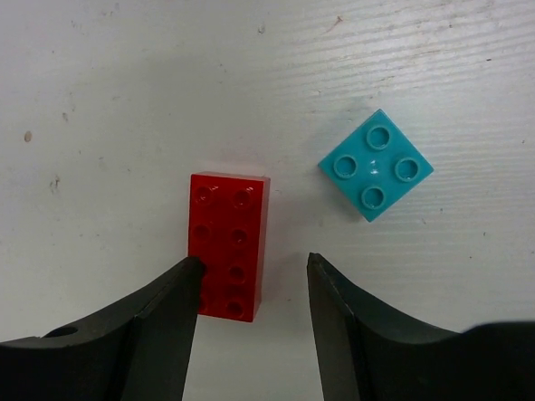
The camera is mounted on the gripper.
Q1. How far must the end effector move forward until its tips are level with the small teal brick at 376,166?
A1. 2.1 cm

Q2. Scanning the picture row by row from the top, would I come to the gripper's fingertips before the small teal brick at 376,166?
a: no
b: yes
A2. a

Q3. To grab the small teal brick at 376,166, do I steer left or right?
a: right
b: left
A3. a

